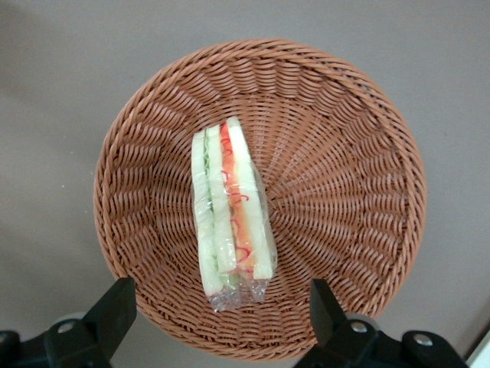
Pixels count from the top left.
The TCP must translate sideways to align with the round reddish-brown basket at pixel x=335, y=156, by 10 centimetres right.
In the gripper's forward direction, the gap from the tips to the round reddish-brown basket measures 14 centimetres.
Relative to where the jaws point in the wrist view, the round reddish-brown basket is 6 centimetres up.
